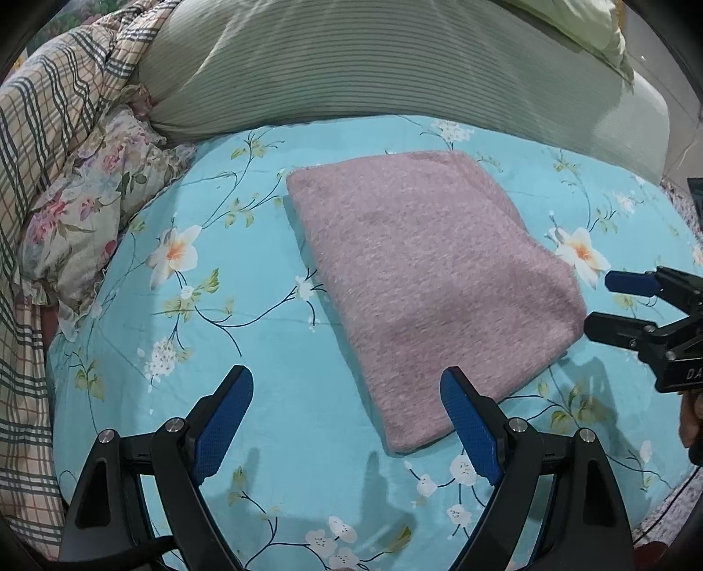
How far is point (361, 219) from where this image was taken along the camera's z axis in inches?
9.58

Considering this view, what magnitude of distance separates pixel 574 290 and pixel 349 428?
0.24 meters

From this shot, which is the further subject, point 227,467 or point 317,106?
point 317,106

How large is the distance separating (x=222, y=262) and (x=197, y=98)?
1.136 feet

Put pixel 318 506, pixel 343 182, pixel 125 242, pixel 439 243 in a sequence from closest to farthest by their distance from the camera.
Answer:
pixel 318 506, pixel 439 243, pixel 343 182, pixel 125 242

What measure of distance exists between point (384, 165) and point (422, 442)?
280 millimetres

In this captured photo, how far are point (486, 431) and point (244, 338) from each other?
0.735ft

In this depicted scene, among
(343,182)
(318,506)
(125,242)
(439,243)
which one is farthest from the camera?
(125,242)

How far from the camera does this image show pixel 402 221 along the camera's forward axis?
0.24 metres

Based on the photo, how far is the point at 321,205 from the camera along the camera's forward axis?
0.853 ft

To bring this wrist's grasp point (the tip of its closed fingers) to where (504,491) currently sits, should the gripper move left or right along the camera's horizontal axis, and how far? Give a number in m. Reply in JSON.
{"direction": "right", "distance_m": 0.041}

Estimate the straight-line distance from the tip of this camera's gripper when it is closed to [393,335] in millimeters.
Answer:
73

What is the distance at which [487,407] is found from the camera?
0.262ft

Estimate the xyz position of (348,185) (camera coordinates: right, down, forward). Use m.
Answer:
(0.004, -0.109, 0.269)

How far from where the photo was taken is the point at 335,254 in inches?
9.16

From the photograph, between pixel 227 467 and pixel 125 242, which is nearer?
pixel 227 467

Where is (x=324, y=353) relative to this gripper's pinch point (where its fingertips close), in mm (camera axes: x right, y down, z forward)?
(-17, 22, 99)

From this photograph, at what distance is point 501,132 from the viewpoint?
37.1 cm

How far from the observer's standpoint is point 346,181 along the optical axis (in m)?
0.27

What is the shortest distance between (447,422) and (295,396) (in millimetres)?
125

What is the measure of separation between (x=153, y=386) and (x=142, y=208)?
0.33m

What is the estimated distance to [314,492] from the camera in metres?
0.17

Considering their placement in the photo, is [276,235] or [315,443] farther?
[276,235]

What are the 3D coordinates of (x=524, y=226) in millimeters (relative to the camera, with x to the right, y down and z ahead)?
(187, -65, 228)

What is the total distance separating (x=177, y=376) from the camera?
0.23 metres

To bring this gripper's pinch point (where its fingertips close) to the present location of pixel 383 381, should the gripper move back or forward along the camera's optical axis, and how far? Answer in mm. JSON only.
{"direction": "forward", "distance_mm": 53}

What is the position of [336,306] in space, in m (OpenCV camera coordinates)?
(-0.006, 0.014, 0.220)
